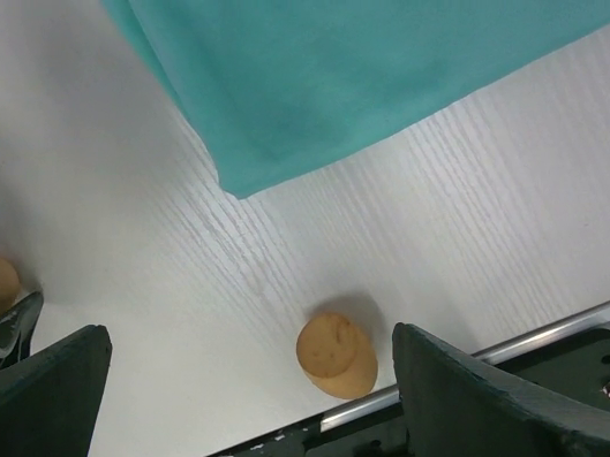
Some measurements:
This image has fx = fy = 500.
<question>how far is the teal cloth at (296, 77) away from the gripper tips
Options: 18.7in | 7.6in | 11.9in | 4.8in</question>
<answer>4.8in</answer>
